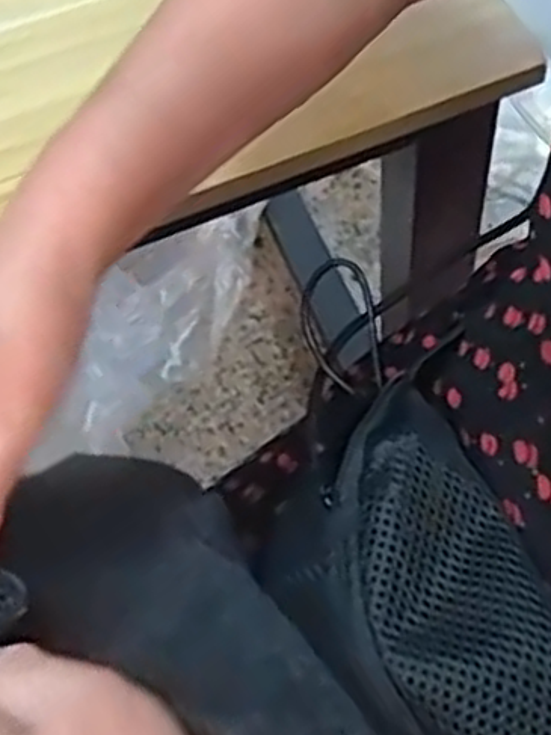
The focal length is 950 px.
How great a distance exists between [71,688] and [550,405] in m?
0.194

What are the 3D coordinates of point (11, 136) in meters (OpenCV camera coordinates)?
(-0.126, -0.111, 0.450)

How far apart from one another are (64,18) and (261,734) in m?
0.360

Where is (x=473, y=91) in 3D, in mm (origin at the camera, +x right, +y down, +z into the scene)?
(94, -131, 433)

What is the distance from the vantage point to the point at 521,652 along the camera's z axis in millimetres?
348

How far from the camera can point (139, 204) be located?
0.322 meters

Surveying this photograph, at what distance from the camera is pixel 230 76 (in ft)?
1.099

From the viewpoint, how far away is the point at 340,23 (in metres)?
0.351

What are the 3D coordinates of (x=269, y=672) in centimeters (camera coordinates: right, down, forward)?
(-0.1, 9.3, 31.5)

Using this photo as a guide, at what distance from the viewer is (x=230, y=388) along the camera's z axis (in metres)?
1.166

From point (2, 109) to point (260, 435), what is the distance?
28.62 inches

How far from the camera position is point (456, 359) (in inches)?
16.64

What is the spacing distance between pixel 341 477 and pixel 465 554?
5.4 centimetres

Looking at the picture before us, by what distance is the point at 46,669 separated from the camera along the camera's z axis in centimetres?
27.8

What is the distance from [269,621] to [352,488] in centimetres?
6.0

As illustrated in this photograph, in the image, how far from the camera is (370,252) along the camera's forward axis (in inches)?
48.36

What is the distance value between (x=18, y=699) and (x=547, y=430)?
20.1cm

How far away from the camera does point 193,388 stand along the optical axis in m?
1.168
